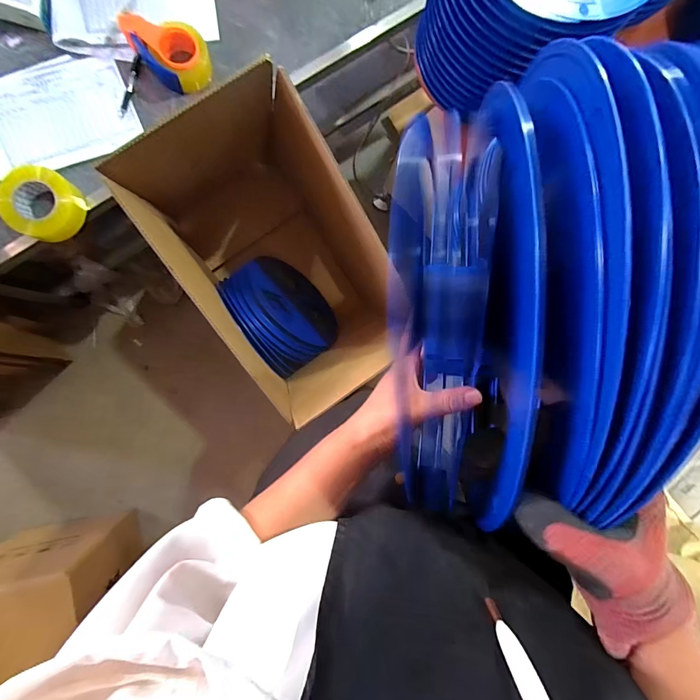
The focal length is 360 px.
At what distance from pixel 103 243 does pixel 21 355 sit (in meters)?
0.396

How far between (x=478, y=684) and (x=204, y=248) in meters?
1.148

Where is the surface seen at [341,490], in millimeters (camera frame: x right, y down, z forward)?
(-7, 124, 320)

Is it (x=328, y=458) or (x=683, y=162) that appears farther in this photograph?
(x=683, y=162)

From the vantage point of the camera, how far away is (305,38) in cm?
81.0

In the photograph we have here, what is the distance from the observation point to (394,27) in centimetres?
85.3

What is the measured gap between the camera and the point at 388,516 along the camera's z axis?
26.7 cm

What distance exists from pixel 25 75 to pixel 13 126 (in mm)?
106

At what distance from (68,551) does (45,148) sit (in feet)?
3.515

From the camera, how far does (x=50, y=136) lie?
2.524ft

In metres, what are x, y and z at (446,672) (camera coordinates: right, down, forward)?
(0.049, 0.166, 0.187)

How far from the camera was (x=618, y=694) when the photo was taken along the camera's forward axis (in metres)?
0.200

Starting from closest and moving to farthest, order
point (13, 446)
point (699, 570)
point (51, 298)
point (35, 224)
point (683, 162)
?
point (683, 162)
point (35, 224)
point (699, 570)
point (51, 298)
point (13, 446)

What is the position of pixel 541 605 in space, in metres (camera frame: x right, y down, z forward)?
(0.127, 0.169, 0.241)

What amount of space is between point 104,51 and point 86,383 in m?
0.952

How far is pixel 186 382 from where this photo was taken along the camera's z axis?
4.408 feet

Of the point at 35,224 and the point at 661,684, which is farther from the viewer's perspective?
the point at 35,224

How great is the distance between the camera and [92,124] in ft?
2.536

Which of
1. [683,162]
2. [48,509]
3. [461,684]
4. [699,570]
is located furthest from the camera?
[48,509]

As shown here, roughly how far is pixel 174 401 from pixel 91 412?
268 millimetres

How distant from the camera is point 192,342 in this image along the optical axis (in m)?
1.274

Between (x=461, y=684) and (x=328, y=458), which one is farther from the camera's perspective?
(x=328, y=458)

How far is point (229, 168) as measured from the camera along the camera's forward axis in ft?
3.470
